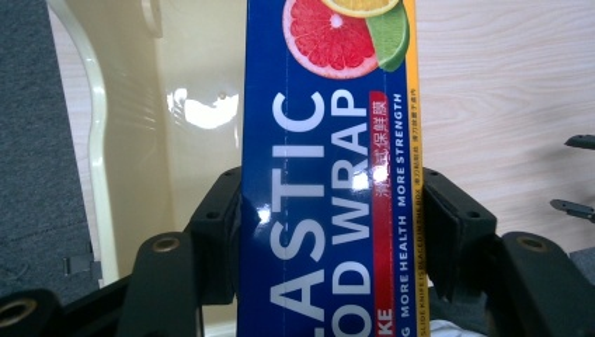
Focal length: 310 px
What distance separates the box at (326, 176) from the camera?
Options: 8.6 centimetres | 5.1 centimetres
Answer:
8.6 centimetres
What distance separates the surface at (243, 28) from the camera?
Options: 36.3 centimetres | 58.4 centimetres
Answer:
36.3 centimetres
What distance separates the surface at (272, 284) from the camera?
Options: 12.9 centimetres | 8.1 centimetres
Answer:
8.1 centimetres
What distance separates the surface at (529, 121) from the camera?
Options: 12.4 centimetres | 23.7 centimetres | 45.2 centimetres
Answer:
45.2 centimetres
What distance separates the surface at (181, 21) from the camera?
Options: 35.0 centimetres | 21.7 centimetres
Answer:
35.0 centimetres
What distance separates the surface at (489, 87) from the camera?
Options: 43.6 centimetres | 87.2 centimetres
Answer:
43.6 centimetres
